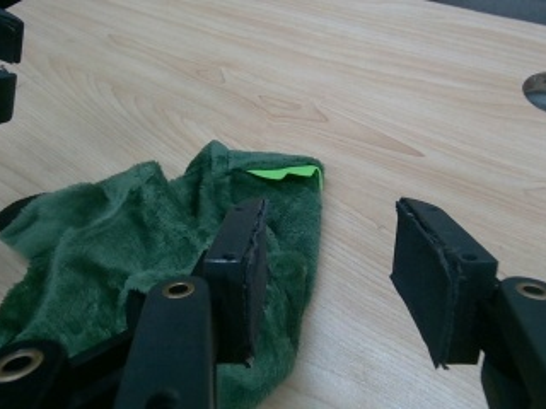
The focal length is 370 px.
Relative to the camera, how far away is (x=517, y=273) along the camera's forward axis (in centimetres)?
18.3

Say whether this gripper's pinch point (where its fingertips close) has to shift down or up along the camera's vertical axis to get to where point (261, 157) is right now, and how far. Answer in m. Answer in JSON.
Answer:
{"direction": "up", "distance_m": 0.035}

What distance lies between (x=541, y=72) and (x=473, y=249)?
0.28m

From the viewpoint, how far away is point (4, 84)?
154mm

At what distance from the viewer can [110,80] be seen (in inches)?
13.12

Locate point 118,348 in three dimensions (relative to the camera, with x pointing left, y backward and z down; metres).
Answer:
(0.027, -0.066, 0.025)

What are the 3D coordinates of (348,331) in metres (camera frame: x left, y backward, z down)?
(-0.038, -0.180, 0.063)

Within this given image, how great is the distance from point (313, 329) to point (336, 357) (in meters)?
0.02

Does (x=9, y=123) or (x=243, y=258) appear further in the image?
(x=9, y=123)

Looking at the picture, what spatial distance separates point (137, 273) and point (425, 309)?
0.15m

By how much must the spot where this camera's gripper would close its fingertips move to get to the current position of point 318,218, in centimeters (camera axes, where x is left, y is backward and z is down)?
(-0.8, -9.1, 0.2)

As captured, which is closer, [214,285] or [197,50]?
[214,285]

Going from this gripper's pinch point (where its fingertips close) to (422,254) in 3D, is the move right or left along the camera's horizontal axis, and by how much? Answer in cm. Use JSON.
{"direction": "right", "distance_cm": 1.7}

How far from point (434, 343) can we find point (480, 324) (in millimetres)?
11

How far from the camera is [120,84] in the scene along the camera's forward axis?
1.076 feet

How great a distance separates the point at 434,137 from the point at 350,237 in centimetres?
9.8

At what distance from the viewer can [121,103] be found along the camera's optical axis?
0.31 m

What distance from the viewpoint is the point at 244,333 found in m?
0.07

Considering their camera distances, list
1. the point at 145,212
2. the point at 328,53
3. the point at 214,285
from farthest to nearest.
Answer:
the point at 328,53 → the point at 145,212 → the point at 214,285

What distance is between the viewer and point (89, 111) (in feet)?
1.02

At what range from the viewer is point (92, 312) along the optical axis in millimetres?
181

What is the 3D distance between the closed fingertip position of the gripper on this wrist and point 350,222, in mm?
108

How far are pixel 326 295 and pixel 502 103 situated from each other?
0.629 ft

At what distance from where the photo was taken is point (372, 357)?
0.563ft

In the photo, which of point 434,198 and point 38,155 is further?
point 38,155

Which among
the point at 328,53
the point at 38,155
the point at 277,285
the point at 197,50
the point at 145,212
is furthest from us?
the point at 197,50

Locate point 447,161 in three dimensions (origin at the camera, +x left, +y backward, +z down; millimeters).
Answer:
(-113, -231, -28)
